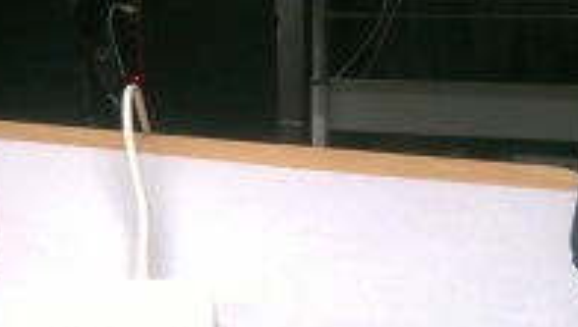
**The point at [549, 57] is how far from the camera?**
206 centimeters

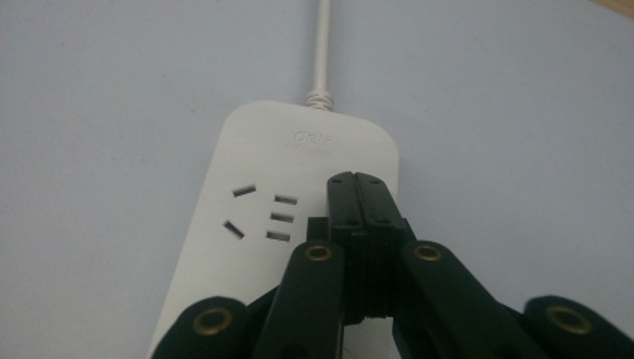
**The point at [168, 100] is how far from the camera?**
16 centimeters

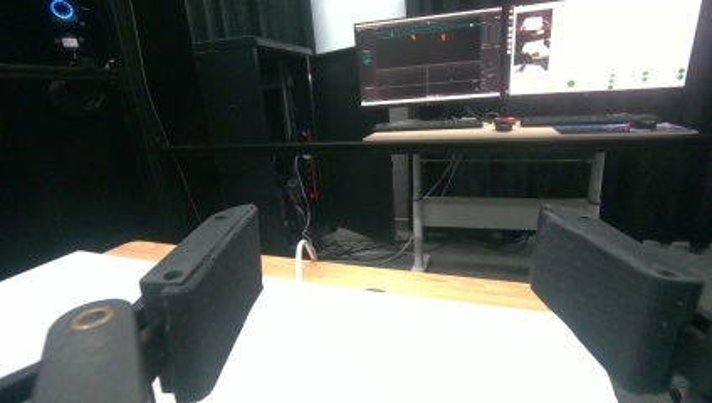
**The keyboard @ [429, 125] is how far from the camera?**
153 centimeters

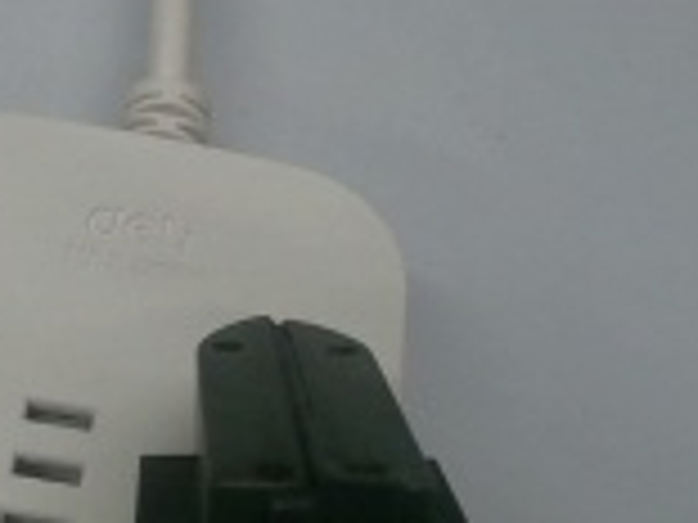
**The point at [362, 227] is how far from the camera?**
13 centimeters

